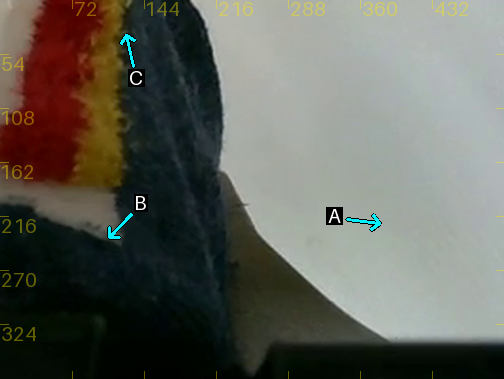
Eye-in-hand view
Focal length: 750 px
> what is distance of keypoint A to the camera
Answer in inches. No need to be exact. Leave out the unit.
16
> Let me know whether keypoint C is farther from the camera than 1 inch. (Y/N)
Y.
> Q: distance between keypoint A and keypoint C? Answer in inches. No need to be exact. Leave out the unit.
13
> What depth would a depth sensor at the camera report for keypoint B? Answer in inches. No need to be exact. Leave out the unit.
3
